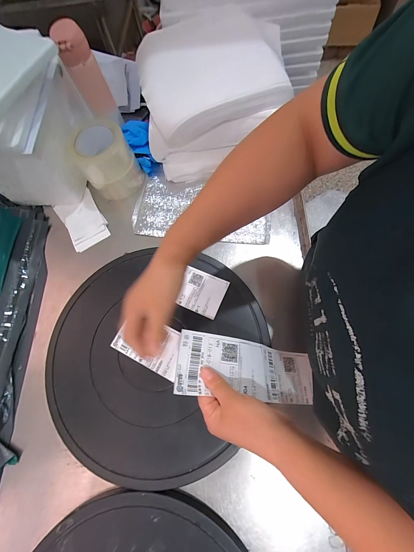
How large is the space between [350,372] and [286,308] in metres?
0.271

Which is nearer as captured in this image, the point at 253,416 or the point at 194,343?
the point at 253,416

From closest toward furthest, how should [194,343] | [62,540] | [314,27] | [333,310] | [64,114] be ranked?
[333,310] → [194,343] → [62,540] → [64,114] → [314,27]

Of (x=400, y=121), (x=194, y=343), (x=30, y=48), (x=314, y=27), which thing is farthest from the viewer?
(x=314, y=27)

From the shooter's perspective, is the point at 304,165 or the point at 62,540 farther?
the point at 62,540

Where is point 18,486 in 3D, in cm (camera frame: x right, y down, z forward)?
(-30.7, 34.3, 40.5)

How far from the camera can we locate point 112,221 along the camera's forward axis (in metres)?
0.547

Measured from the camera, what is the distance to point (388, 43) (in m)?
0.176

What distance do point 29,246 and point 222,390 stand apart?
0.508m

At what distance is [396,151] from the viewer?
0.597 ft

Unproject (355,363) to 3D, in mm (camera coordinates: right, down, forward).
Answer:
(117, 69, 197)

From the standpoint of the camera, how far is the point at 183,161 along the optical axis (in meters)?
0.549

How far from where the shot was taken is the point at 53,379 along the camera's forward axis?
1.402 ft

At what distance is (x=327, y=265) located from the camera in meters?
0.229

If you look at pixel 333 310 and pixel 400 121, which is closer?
pixel 400 121

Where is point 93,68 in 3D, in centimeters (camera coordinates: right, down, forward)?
(-22.3, -40.7, 48.3)

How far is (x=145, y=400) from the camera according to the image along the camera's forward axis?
16.17 inches

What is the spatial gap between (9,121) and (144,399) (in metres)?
0.498

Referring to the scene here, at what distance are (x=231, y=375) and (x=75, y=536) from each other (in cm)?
33.4

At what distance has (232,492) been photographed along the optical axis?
1.214 ft

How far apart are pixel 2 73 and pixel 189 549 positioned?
0.834m

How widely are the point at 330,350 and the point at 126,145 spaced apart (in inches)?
20.66

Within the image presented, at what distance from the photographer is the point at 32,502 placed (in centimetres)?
39.7
